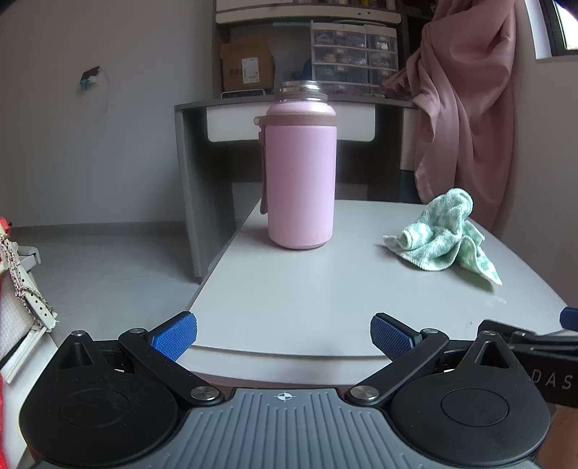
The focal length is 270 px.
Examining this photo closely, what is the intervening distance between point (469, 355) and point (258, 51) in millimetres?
1419

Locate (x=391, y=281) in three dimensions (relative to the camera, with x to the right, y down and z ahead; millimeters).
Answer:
(106, 32, 272)

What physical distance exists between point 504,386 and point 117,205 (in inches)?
84.76

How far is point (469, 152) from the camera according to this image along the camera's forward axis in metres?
0.75

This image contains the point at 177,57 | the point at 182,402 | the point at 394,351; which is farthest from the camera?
the point at 177,57

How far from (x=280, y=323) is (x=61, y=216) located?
8.386 feet

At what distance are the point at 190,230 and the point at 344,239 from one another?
852 millimetres

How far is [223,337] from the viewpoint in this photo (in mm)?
203

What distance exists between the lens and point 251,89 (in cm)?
115.3

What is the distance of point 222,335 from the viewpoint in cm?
20.5

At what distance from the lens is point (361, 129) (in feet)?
2.72

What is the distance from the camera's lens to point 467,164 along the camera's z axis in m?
0.76

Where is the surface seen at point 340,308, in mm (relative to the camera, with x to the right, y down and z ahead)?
(44, 51, 235)

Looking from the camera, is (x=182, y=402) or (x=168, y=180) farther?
(x=168, y=180)

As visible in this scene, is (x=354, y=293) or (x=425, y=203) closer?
(x=354, y=293)

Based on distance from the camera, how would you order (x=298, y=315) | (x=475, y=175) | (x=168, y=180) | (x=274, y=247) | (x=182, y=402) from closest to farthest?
(x=182, y=402)
(x=298, y=315)
(x=274, y=247)
(x=475, y=175)
(x=168, y=180)

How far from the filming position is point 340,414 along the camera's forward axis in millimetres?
55

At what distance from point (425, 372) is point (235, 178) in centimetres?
155.9

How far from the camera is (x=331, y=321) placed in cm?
22.0

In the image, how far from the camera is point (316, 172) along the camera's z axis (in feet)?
0.98

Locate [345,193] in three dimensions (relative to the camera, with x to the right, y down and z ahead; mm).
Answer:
(315, -336, 1522)

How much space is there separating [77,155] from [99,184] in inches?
12.86

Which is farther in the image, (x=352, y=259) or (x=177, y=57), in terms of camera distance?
(x=177, y=57)
